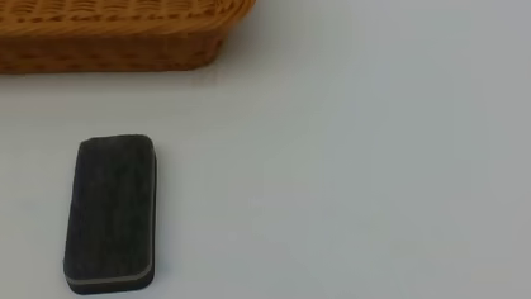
In the real world, how wide is the eraser (cm)? Answer in a sentence.
To grasp the eraser, the gripper must open about 5 cm.

